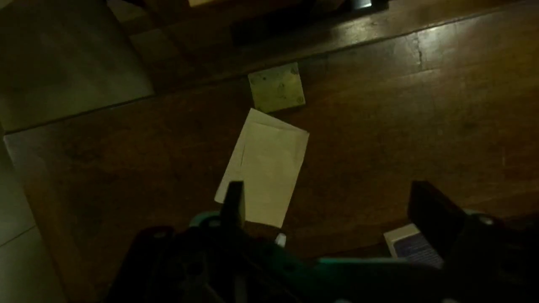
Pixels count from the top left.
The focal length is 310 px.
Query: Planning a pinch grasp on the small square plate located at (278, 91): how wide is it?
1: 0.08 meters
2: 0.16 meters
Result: 1
